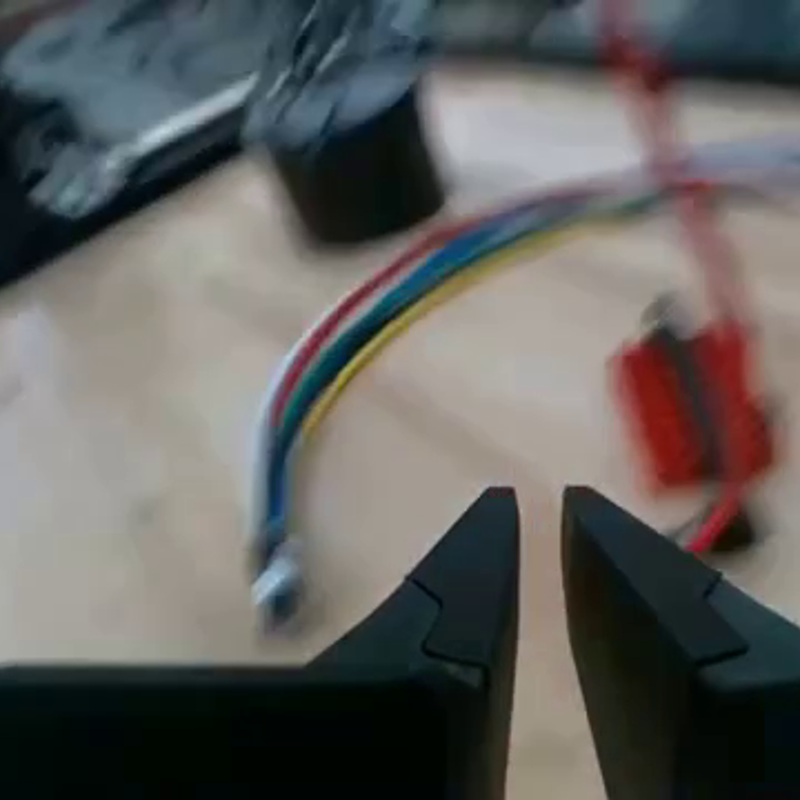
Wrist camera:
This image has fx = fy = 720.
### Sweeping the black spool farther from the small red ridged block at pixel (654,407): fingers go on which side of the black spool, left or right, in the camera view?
right

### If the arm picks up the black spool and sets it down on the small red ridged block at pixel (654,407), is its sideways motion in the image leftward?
no

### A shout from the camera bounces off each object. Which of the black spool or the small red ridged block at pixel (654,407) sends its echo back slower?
the black spool

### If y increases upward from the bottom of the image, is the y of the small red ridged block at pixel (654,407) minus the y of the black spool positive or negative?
negative

